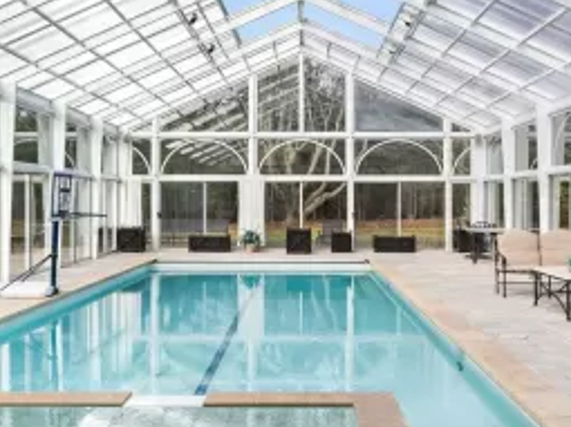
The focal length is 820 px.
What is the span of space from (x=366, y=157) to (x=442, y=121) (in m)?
2.13

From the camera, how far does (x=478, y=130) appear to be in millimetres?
19987

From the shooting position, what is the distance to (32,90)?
13.7 m

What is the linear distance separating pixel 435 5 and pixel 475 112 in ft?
22.6

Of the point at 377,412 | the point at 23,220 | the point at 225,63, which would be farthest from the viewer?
the point at 225,63

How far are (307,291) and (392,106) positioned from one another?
29.0ft

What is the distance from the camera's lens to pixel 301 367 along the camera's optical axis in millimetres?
7219

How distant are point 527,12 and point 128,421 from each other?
28.8 feet

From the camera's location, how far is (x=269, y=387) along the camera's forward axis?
6.37 meters

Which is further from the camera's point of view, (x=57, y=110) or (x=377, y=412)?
(x=57, y=110)

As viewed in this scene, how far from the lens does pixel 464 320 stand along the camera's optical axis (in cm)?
871

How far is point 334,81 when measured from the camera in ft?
68.3

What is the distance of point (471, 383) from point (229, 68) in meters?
14.2

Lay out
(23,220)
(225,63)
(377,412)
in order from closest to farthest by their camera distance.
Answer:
(377,412)
(23,220)
(225,63)

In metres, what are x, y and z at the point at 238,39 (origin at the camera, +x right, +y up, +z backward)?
(-1.02, 3.85, -17.93)

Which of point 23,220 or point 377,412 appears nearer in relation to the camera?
point 377,412

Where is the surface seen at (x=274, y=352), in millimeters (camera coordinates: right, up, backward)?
(-102, -1361, -8038)

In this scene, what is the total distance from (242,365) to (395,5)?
9.50 m

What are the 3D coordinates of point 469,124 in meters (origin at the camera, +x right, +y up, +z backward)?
(4.60, 2.24, -20.25)

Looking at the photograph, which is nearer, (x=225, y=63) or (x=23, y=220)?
(x=23, y=220)

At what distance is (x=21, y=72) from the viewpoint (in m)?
12.6

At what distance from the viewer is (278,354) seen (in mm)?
7912

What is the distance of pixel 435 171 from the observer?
2078cm
